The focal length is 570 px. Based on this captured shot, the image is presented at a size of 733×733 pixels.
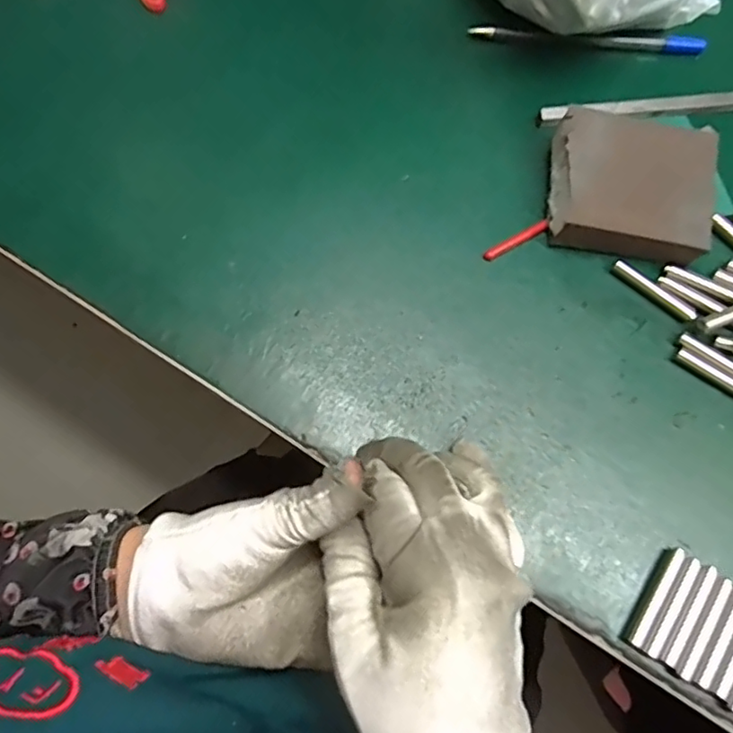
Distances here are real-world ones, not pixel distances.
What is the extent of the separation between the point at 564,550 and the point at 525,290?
0.436ft

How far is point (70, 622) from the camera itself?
233 mm

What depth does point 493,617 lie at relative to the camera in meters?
0.21

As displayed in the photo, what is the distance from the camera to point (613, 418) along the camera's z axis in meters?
0.29

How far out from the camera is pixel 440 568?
0.21 metres

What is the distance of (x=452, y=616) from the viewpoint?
0.662 feet

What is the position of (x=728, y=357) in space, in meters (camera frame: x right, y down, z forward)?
(0.186, -0.004, 0.291)

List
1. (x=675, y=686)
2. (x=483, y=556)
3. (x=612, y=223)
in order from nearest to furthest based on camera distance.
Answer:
1. (x=483, y=556)
2. (x=675, y=686)
3. (x=612, y=223)

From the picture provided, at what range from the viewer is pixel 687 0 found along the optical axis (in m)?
0.35

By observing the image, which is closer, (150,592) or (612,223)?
(150,592)

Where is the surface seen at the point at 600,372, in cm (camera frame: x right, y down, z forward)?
(12.1, 0.3, 29.4)

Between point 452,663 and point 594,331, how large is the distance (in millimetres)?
181

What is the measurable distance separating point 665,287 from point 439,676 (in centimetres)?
22.4

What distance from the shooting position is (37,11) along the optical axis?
36.6 centimetres

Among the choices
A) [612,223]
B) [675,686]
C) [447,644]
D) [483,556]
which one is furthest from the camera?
[612,223]

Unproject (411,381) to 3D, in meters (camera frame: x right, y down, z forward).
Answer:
(0.023, 0.007, 0.293)

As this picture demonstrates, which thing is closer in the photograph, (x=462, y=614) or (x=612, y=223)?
(x=462, y=614)

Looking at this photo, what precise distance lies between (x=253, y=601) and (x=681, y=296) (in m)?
0.26

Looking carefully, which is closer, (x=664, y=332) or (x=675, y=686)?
(x=675, y=686)

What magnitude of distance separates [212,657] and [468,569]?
115mm

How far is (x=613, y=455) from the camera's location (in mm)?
282

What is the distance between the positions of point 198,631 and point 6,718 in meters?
0.07

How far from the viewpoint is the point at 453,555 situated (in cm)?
21.3
